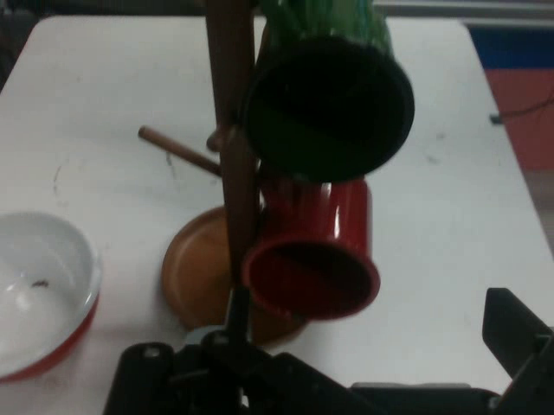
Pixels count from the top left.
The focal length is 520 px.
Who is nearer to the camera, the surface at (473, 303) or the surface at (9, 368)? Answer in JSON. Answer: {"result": "surface at (9, 368)"}
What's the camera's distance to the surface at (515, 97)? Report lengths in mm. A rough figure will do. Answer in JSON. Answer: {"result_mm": 1130}
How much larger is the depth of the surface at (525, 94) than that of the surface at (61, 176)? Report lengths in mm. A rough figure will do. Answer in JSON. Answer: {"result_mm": 575}
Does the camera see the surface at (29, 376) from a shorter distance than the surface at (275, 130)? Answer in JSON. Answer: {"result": false}
